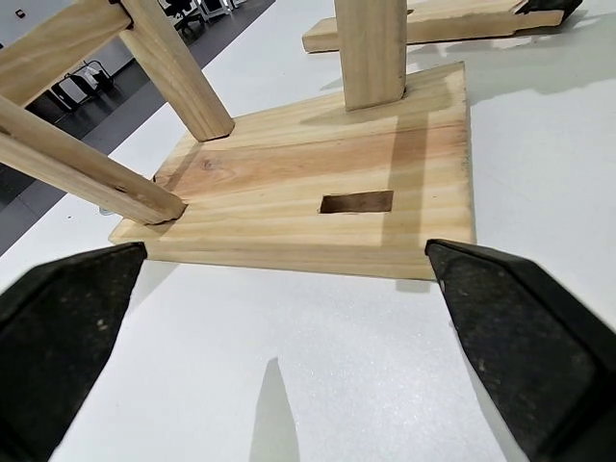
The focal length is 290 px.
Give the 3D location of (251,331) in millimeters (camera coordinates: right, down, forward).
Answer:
(-29, 48, 159)

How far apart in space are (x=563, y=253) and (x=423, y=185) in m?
0.062

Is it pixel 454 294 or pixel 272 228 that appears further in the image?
pixel 272 228

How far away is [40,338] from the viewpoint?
0.193 feet

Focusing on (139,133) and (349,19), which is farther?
(139,133)

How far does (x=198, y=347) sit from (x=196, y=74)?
18.9 centimetres

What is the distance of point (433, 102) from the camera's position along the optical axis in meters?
0.166

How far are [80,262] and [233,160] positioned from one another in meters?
0.160

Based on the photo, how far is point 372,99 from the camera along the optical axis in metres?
0.183

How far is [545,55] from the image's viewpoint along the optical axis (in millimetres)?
197

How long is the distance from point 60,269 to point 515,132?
0.214m

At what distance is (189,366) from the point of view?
0.531 ft

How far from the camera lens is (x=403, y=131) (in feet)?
0.530

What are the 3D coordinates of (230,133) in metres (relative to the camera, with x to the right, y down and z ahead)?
(-0.063, -0.092, 0.246)

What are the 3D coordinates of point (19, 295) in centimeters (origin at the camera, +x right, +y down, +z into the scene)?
(-5.7, 1.1, 5.7)

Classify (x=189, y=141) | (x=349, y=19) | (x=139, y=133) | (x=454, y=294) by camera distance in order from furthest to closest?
(x=139, y=133), (x=189, y=141), (x=349, y=19), (x=454, y=294)

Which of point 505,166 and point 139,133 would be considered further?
point 139,133

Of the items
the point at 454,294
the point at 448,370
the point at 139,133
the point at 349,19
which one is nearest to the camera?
the point at 454,294

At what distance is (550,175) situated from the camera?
0.469 feet

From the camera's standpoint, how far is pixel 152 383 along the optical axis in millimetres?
164

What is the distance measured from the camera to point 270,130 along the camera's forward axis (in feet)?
0.727

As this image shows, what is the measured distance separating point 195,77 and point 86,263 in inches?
7.45

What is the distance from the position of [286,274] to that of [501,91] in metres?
0.184
